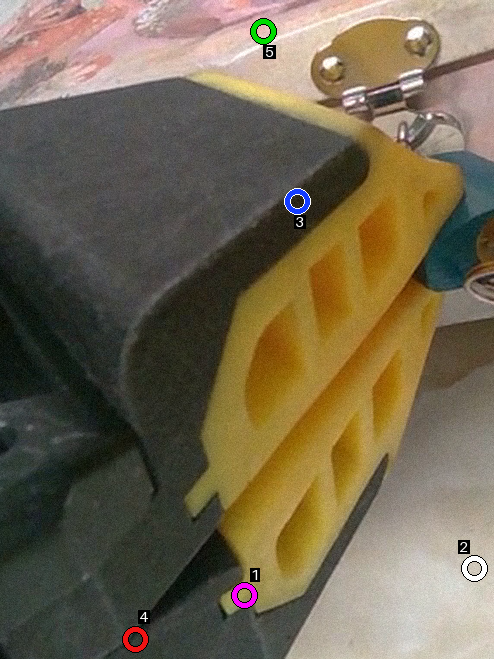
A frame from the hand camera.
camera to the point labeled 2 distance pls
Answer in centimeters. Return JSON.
{"value_cm": 16.1}
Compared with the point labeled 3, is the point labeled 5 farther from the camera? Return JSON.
{"value": true}
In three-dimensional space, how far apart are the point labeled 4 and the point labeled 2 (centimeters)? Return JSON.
{"value_cm": 11.9}
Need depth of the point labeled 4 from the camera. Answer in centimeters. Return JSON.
{"value_cm": 6.5}
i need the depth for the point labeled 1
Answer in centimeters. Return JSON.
{"value_cm": 7.3}
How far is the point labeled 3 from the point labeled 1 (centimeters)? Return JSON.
{"value_cm": 4.1}
